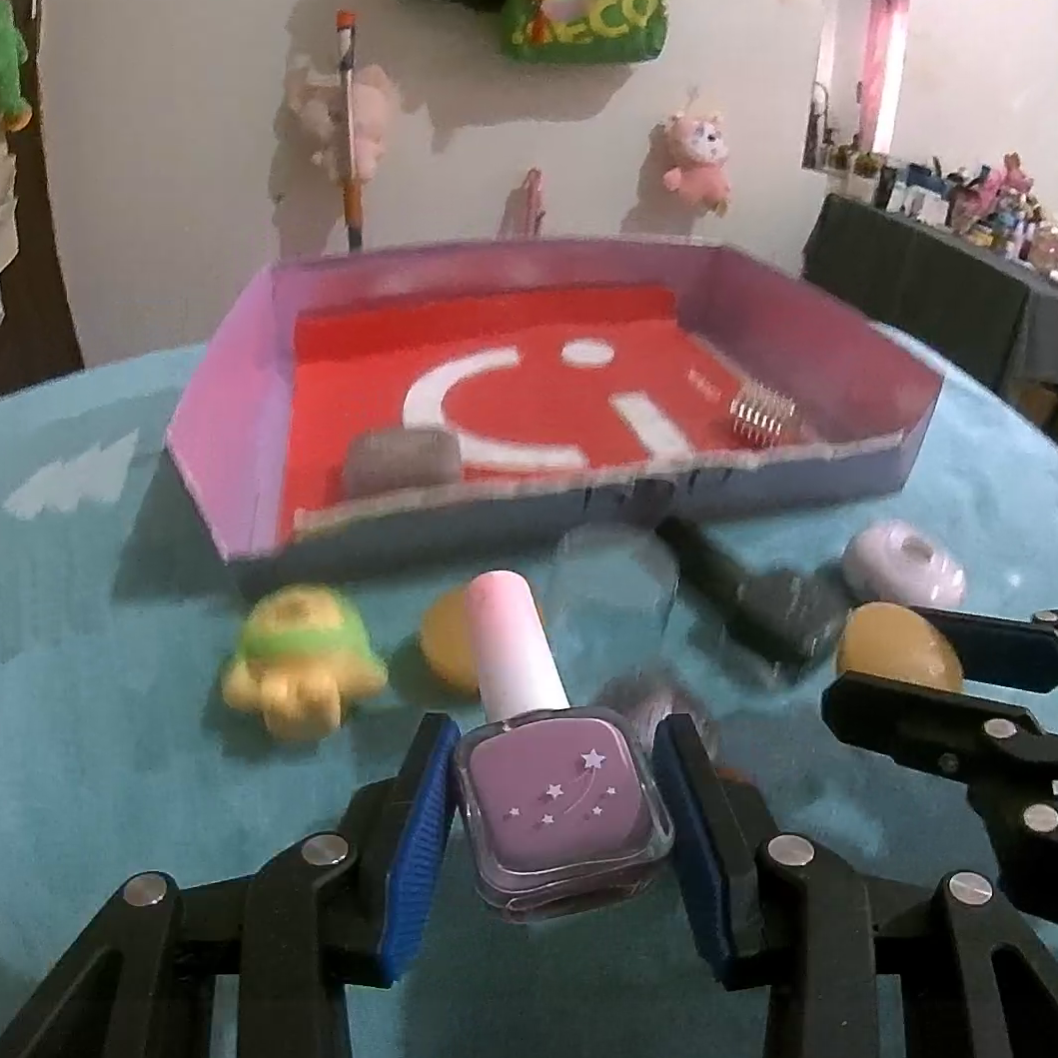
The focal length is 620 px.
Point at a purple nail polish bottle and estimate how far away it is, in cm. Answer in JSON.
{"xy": [566, 818], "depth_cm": 9.7}
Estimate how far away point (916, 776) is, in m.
0.17
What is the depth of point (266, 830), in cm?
14.5
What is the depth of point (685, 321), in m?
0.42
